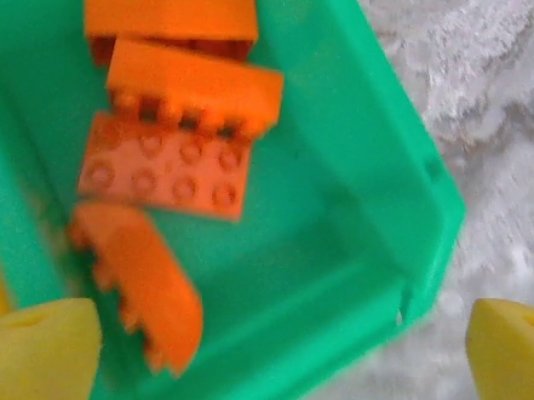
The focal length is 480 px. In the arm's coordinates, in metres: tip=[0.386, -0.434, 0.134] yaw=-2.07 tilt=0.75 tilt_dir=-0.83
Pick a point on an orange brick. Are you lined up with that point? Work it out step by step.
Orange brick: at (147, 164)
Where the gripper would land if it went straight down: (206, 298)
Error right in the picture ≈ -0.026 m
Error up in the picture ≈ 0.051 m
Picture right, in the arm's axes = (cos(yaw), sin(yaw)) = (cos(-2.07), sin(-2.07)) = (-0.479, -0.878)
Picture up, in the arm's axes = (-sin(yaw), cos(yaw)) = (0.878, -0.479)
Move = error right × picture right + error up × picture up = -0.026 × (-0.479, -0.878) + 0.051 × (0.878, -0.479) = (0.057, -0.002) m
Target = tip + move = (0.386, -0.434) + (0.057, -0.002) = (0.443, -0.436) m
Distance to move = √(0.057² + (-0.002)²) = 0.057 m
Lined up (within 0.02 m)? 0.057 ≥ 0.02, so no
